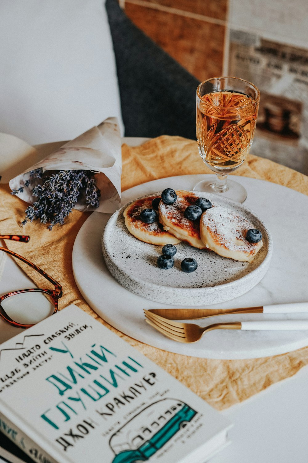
length estimate for the speckled ceramic plate (centimeters): 18.7
the golden brown pancake at (227, 234) real-world length (centimeters): 7.9
the dried lavender bouquet at (74, 177) breadth (centimeters): 10.1
which farther the speckled ceramic plate vs the paper wrapping around bouquet at (86, 158): paper wrapping around bouquet
the crystal wine glass width, estimated (centimeters): 7.8
